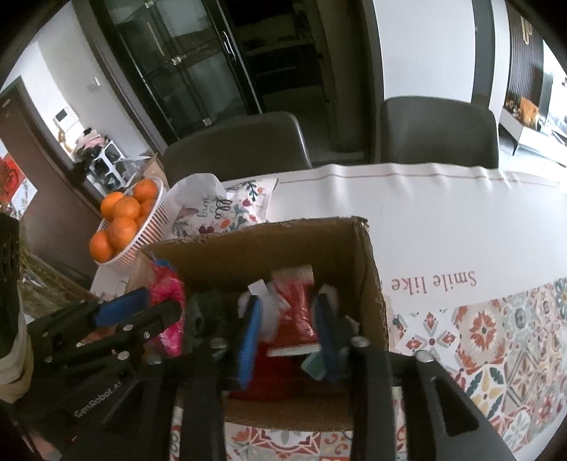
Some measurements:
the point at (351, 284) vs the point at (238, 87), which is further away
the point at (238, 87)
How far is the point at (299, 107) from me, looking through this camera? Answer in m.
2.112 meters
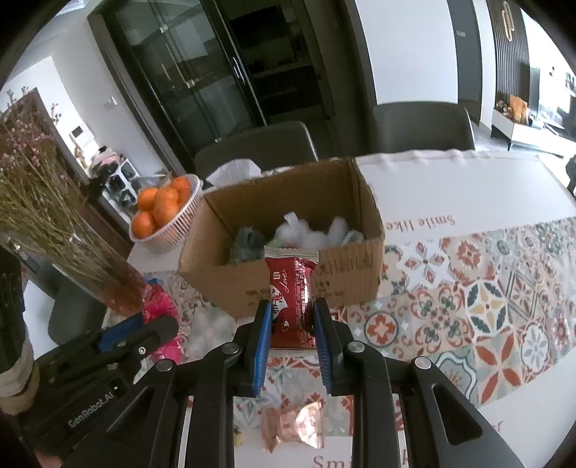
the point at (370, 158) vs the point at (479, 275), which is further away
the point at (370, 158)
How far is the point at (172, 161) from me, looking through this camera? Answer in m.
1.470 meters
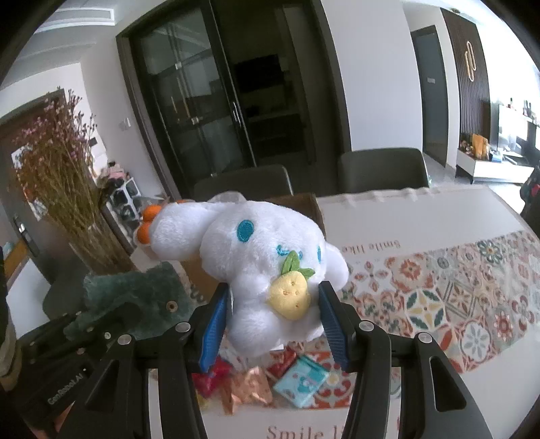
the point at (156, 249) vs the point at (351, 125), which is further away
the point at (351, 125)
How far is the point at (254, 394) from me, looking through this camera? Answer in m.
0.228 meters
